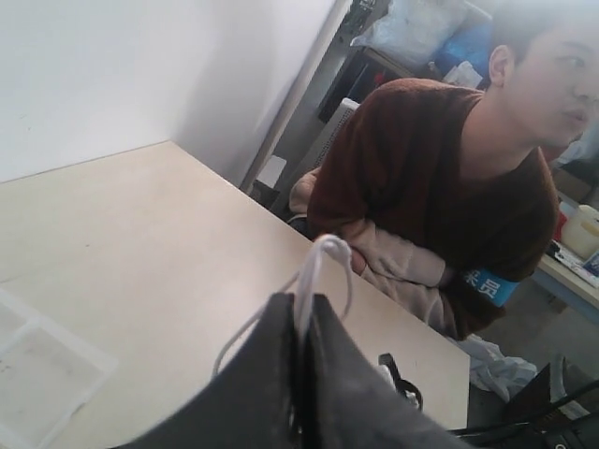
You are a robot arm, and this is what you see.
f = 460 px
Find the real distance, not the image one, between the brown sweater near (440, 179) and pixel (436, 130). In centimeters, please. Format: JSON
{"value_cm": 8.3}
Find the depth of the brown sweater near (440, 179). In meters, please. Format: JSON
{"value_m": 0.773}
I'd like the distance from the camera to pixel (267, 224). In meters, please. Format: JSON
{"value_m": 0.836}
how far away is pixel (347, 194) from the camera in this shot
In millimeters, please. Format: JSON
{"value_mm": 854}
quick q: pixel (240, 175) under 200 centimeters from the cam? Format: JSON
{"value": true}
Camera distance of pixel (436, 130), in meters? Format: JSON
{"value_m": 0.747}
